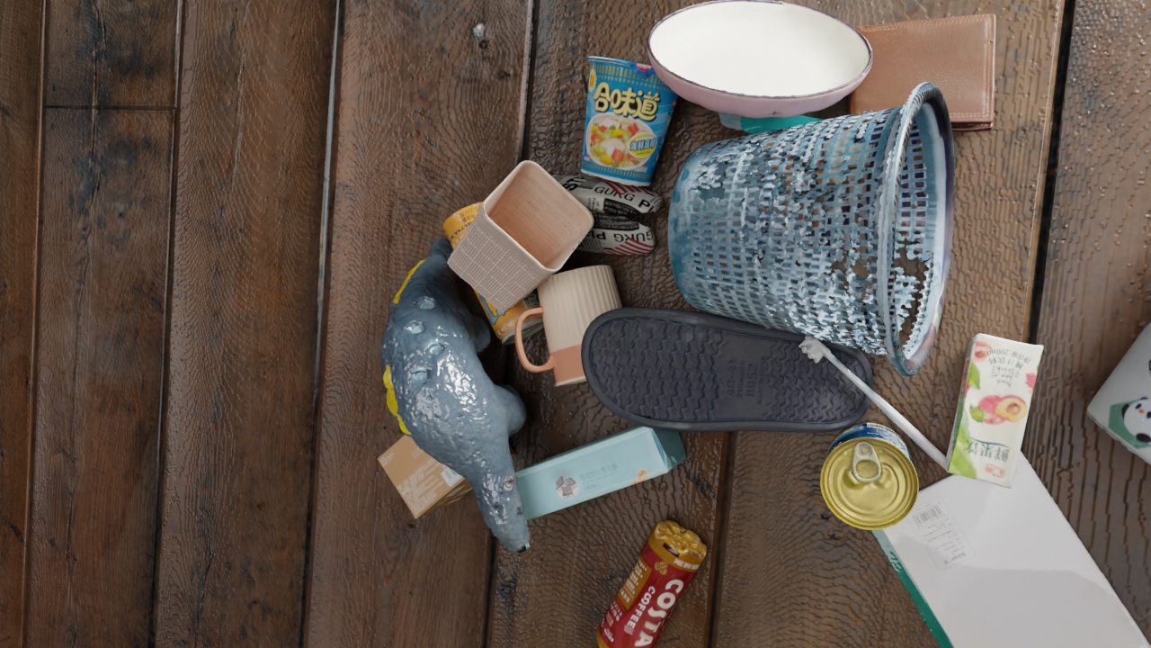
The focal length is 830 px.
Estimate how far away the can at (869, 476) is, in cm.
71.7
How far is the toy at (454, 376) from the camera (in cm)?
81.1
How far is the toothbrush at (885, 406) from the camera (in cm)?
73.5
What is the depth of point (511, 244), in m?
0.747
